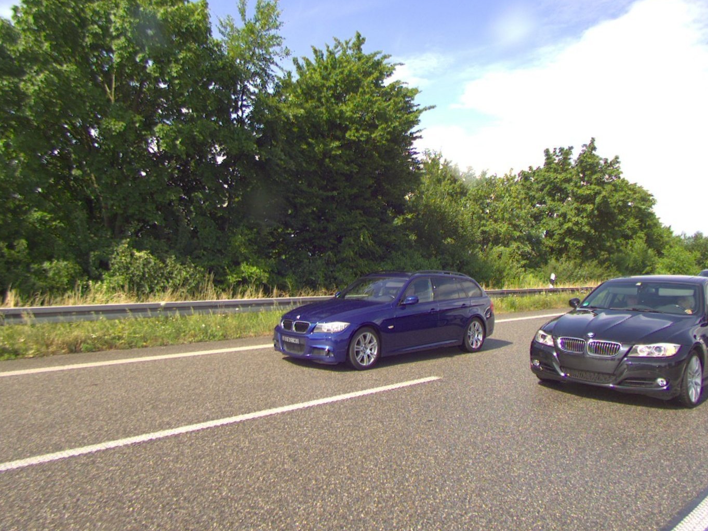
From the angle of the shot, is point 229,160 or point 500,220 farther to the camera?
point 500,220

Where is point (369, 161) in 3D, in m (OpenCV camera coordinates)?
(0.51, -3.51, 18.18)

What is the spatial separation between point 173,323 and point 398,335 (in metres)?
4.97

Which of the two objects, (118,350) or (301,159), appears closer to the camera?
(118,350)

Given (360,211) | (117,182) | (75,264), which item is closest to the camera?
(75,264)

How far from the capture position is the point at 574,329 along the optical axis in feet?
21.2

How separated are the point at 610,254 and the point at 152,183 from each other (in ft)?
114

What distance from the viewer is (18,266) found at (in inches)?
453

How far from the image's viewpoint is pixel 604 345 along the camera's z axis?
6.21 m

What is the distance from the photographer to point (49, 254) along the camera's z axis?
499 inches

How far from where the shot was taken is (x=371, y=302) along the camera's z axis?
8.11 meters

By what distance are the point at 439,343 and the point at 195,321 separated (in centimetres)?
522

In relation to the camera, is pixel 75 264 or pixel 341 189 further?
pixel 341 189

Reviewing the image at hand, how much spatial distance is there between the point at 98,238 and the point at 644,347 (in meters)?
12.7

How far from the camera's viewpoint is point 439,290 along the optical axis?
8.97m

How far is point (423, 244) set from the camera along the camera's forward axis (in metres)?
23.4

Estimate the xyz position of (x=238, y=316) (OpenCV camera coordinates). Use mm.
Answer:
(-2614, 1115, 11478)

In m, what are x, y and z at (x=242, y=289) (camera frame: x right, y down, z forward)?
(-3.20, 0.65, 14.61)

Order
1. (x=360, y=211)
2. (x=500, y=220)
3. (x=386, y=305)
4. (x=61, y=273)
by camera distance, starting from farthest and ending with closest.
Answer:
1. (x=500, y=220)
2. (x=360, y=211)
3. (x=61, y=273)
4. (x=386, y=305)

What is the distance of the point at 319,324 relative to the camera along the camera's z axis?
25.3 ft

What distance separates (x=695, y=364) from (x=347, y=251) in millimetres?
12292

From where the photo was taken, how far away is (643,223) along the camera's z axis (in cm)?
5026

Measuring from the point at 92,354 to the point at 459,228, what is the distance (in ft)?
58.3
